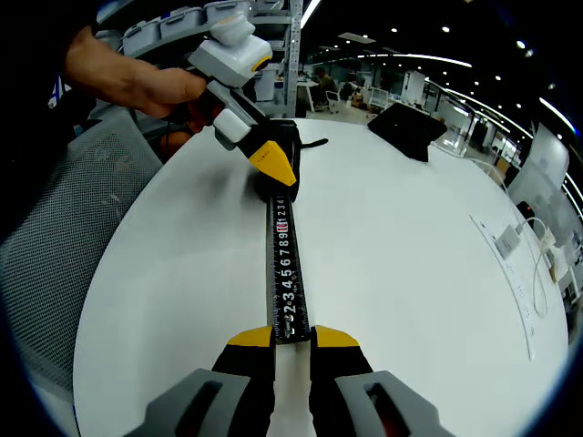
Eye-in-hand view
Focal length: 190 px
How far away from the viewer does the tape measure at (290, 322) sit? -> 113 mm
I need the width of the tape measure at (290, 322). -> 24 mm
